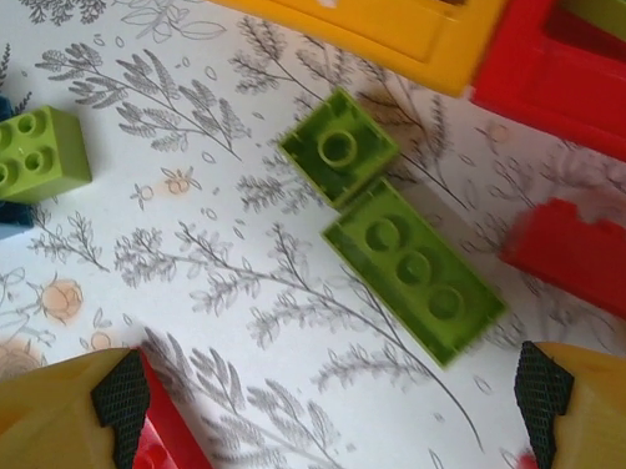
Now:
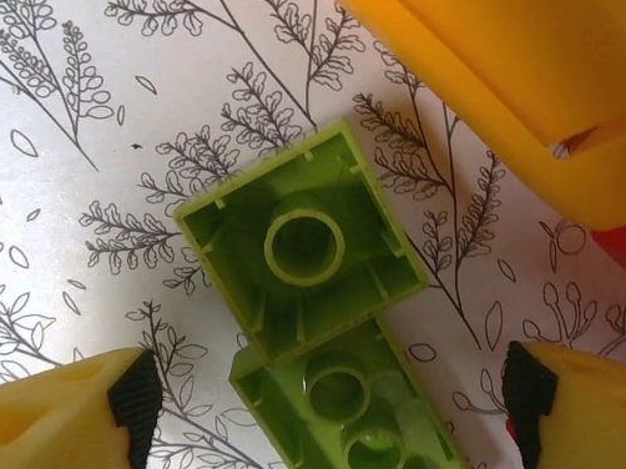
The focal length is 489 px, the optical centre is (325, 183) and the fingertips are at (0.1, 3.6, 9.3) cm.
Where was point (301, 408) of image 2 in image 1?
[363, 247]
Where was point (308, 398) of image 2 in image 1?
[364, 239]
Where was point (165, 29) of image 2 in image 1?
[262, 90]
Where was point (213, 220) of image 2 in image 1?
[294, 143]
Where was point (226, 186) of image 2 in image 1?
[297, 127]
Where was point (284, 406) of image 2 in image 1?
[354, 248]
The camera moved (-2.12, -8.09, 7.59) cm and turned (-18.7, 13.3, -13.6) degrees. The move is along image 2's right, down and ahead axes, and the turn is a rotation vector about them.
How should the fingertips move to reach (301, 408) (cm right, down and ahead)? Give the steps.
In image 1: (363, 247)
Lens distortion: small
With the camera's turn undone = (363, 247) rotated by (18.7, -13.3, 13.6) degrees = (252, 80)
Parallax in y = 80 − 408 = -328 px
Pixels from centre = 80 − 183 = -103 px
Depth = (focal length × move down − pixels from centre × move ahead) / parallax = (489 × (-8.09) − (-103) × 7.59) / (-328) = (-3956.01 − (-781.77)) / (-328) = -3174.24 / (-328) = 9.7 cm
Right of the camera = (x − centre x) × depth / focal length = (301 − 325) × 9.7 / 489 = -0.5 cm
Down from the camera = (y − centre y) × depth / focal length = (408 − 183) × 9.7 / 489 = 4.5 cm
Offset = (right, down, depth) − fingertips = (-0.5, 4.5, 9.7) − (0.1, 3.6, 9.3) = (-0.6, 0.9, 0.4) cm
Between the fingers? maybe
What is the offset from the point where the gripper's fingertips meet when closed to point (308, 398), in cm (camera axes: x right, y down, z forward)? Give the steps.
In image 1: (364, 239)
Lens distortion: small
With the camera's turn undone = (364, 239) rotated by (18.7, -13.3, 13.6) degrees = (254, 72)
Parallax in y = 72 − 398 = -326 px
Pixels from centre = 72 − 183 = -111 px
Depth = (focal length × move down − pixels from centre × move ahead) / parallax = (489 × (-8.09) − (-111) × 7.59) / (-326) = (-3956.01 − (-842.49)) / (-326) = -3113.52 / (-326) = 9.6 cm
Right of the camera = (x − centre x) × depth / focal length = (308 − 325) × 9.6 / 489 = -0.3 cm
Down from the camera = (y − centre y) × depth / focal length = (398 − 183) × 9.6 / 489 = 4.2 cm
Offset = (right, down, depth) − fingertips = (-0.3, 4.2, 9.6) − (0.1, 3.6, 9.3) = (-0.4, 0.6, 0.3) cm
Between the fingers? yes
